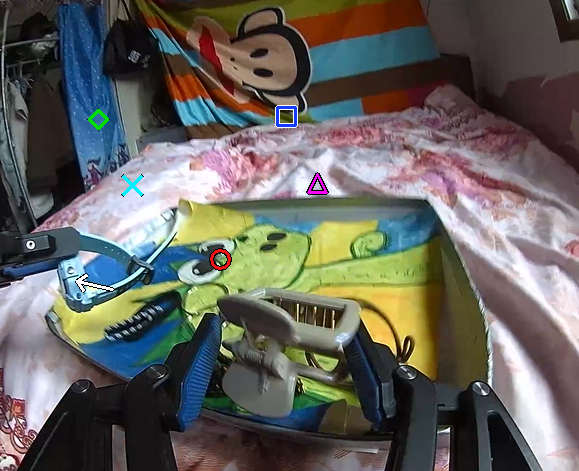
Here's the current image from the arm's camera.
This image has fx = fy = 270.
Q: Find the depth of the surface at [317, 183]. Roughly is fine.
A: 47 cm
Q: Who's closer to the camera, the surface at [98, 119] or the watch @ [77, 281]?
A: The watch @ [77, 281]
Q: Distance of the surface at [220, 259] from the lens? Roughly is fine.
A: 29 cm
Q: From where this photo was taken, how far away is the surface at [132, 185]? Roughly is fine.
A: 45 cm
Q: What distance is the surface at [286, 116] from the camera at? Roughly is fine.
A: 133 cm
